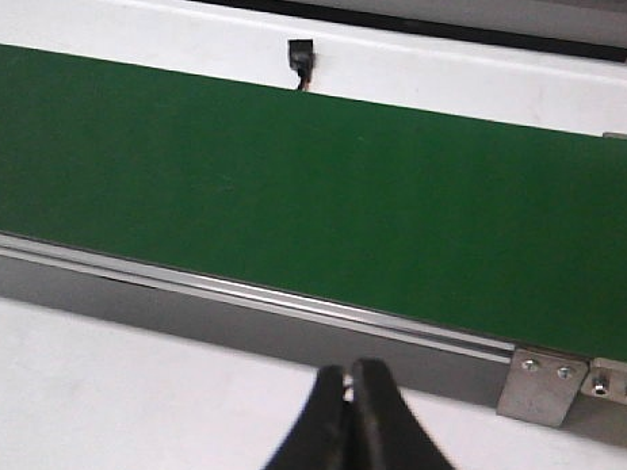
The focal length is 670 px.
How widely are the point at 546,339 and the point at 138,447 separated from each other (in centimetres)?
21.7

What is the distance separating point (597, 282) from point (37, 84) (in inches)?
14.29

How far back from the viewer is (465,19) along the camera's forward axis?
0.555 metres

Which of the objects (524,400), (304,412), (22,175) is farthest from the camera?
(22,175)

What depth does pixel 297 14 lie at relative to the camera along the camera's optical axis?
60.0cm

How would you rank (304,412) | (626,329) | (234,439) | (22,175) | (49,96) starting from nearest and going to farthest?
1. (304,412)
2. (626,329)
3. (234,439)
4. (22,175)
5. (49,96)

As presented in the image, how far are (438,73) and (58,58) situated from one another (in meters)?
0.282

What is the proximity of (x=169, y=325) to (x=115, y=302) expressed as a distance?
0.033 metres

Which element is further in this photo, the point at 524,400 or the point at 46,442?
the point at 46,442

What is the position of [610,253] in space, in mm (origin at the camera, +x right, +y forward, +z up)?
(149, 330, -10)

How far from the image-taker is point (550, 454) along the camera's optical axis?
33.9 cm

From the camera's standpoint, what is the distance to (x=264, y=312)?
34.2cm

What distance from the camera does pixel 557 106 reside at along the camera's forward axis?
50.2cm

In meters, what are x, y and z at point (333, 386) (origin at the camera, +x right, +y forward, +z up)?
(0.003, 0.102, -0.023)

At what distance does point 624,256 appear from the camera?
0.328 meters

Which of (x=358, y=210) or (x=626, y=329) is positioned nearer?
(x=626, y=329)

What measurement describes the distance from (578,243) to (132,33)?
434mm

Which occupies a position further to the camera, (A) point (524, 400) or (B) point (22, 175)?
(B) point (22, 175)

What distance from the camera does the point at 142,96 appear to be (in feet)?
1.409

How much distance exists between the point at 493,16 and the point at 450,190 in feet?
0.813

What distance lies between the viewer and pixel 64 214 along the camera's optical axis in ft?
1.220

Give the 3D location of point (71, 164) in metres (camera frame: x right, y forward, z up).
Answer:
(-0.140, 0.396, 0.041)

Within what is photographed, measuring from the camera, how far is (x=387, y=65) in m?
0.546
